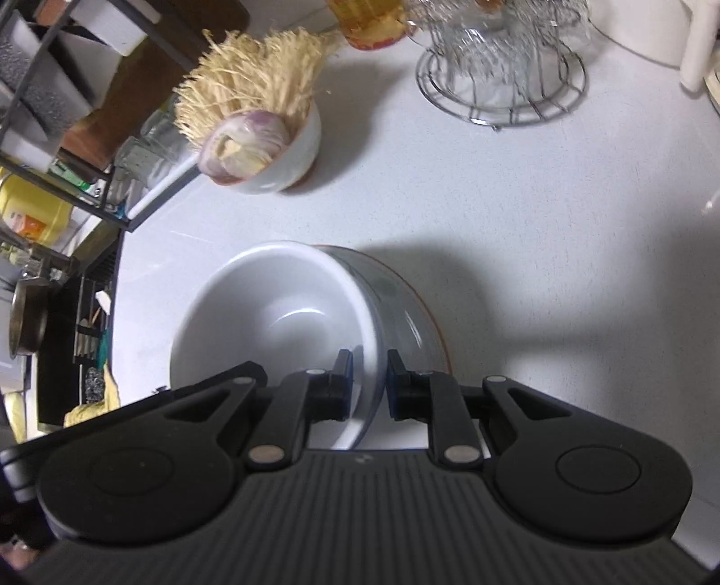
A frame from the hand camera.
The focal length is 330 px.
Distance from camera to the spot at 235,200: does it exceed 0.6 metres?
nope
